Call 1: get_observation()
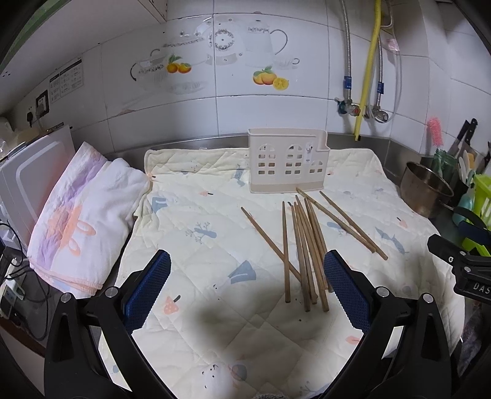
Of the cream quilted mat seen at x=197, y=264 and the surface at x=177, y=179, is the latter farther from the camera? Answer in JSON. {"value": true}
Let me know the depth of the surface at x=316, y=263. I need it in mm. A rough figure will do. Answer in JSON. {"value_mm": 269}
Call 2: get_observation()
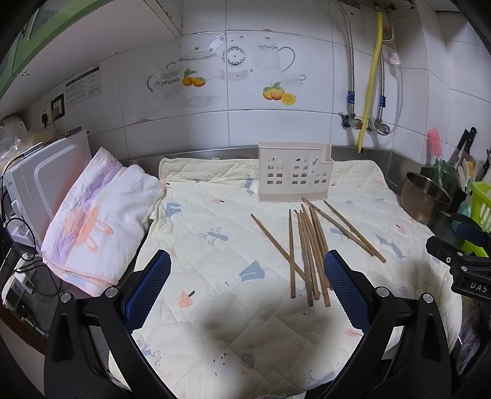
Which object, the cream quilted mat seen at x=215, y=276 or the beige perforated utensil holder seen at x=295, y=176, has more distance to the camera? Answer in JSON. {"value": "beige perforated utensil holder"}
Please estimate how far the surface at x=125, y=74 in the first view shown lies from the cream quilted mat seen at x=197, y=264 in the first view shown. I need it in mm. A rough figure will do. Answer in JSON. {"value_mm": 515}
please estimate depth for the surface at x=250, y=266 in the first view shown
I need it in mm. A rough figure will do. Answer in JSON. {"value_mm": 278}
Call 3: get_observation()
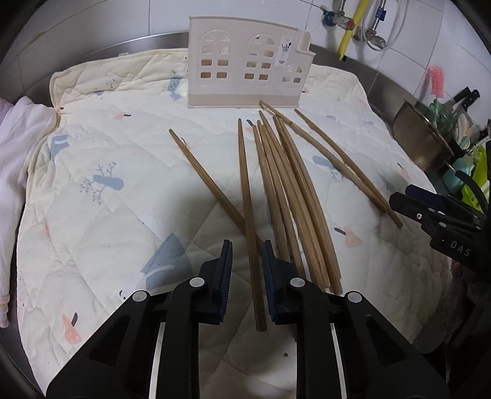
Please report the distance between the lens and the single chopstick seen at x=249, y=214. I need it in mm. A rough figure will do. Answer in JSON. {"value_mm": 162}
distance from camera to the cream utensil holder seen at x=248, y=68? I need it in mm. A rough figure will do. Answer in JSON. {"value_mm": 219}
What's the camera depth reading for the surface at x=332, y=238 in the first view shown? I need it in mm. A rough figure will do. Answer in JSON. {"value_mm": 319}
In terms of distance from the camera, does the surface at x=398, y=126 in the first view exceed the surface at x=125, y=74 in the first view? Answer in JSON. {"value": true}
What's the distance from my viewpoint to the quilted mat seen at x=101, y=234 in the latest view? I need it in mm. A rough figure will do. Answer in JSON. {"value_mm": 128}
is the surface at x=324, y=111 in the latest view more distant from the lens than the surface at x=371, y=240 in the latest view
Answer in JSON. {"value": true}
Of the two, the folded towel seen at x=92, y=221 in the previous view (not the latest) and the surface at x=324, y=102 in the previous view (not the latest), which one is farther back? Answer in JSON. {"value": "surface at x=324, y=102 in the previous view (not the latest)"}
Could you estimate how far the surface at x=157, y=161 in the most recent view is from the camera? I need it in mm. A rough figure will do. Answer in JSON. {"value_mm": 184}
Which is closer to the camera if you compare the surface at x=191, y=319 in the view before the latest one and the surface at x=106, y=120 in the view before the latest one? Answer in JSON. {"value": "surface at x=191, y=319 in the view before the latest one"}
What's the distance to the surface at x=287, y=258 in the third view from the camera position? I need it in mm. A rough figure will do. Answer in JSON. {"value_mm": 140}
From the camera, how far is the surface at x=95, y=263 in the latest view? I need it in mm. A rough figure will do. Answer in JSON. {"value_mm": 112}
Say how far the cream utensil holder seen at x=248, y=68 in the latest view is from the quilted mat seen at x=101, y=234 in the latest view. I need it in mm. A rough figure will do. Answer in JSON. {"value_mm": 265}
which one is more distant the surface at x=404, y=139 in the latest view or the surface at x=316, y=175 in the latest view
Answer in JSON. {"value": "surface at x=404, y=139 in the latest view"}
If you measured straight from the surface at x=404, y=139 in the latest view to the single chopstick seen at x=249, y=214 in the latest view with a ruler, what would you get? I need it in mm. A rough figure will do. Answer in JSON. {"value_mm": 401}
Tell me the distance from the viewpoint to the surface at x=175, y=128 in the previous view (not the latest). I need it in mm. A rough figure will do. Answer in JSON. {"value_mm": 500}
